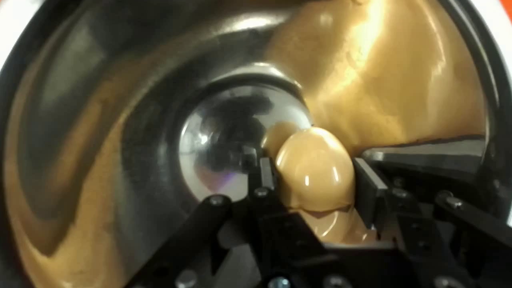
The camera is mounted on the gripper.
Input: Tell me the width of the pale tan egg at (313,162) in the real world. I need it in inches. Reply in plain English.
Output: Probably around 1.5 inches.
